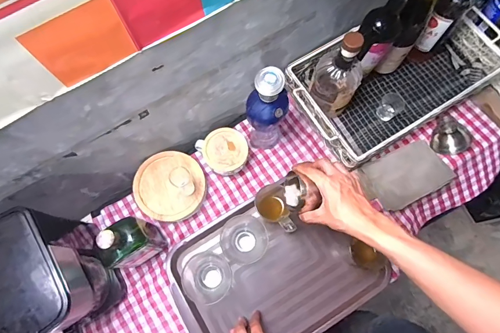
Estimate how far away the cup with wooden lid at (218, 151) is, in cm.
76.1
